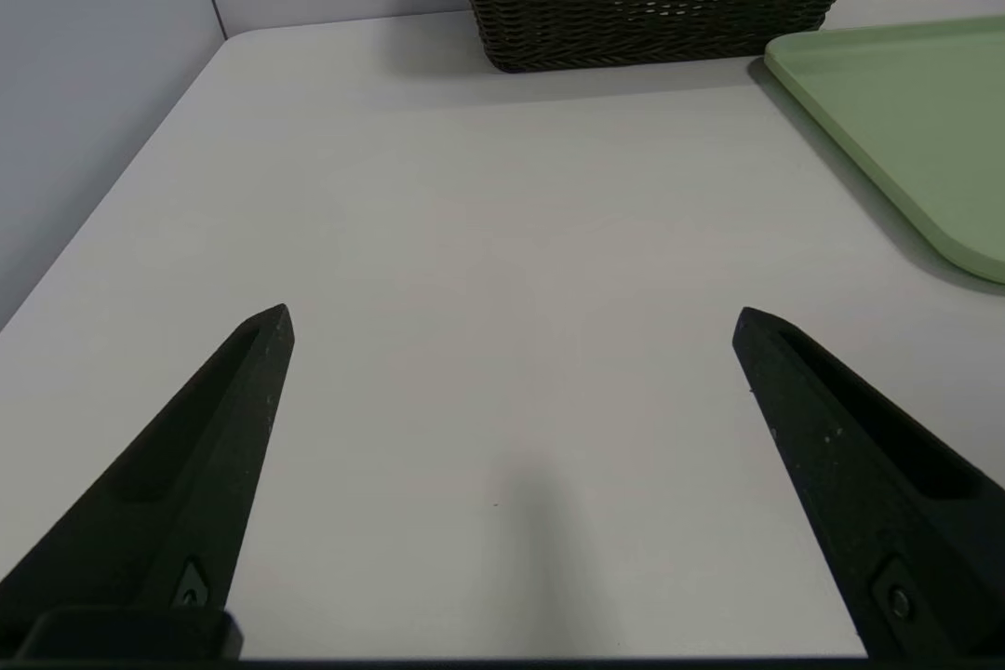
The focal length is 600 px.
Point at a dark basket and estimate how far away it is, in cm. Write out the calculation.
Location: (542, 33)
Endpoints: (480, 36), (778, 36)
Size in pixels = 778 - 480 = 298 px
True size ≈ 21.1 cm
Distance from the camera = focal length × true size / size in pixels = 600 × 21.1 / 298 = 42.5 cm
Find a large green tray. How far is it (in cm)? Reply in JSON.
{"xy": [931, 96], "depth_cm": 36.0}
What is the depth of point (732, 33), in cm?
41.8
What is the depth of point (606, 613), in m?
0.171
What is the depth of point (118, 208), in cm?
35.9
